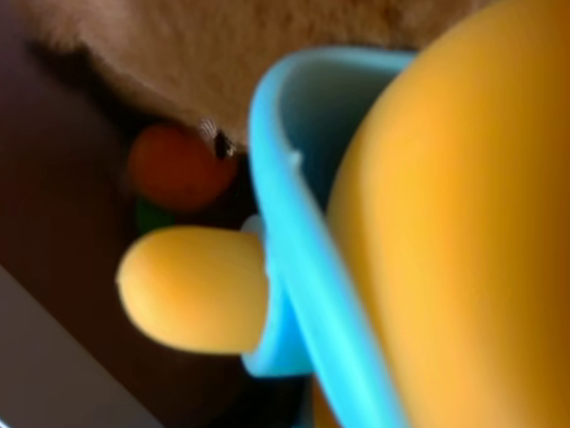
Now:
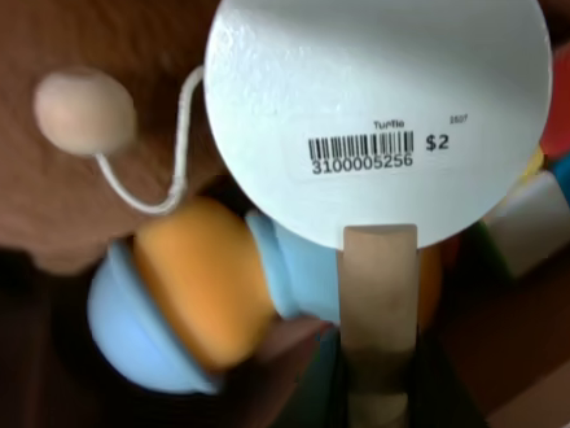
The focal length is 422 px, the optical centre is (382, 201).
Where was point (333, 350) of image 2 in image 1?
on the gripper
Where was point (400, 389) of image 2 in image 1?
moved
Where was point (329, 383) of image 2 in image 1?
on the gripper
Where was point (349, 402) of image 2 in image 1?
on the gripper
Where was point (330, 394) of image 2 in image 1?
on the gripper
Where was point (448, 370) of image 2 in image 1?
on the gripper
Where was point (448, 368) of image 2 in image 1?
on the gripper
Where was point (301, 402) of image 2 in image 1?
on the gripper
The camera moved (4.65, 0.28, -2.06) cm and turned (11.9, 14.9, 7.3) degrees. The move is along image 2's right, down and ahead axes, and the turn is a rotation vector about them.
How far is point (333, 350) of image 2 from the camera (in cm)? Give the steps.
Same point in image 1: it moves with the camera, so can't triangulate
Depth ≈ 8.0 cm
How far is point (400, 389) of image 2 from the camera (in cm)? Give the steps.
Same point in image 1: it moved, so can't triangulate
Depth ≈ 8.2 cm
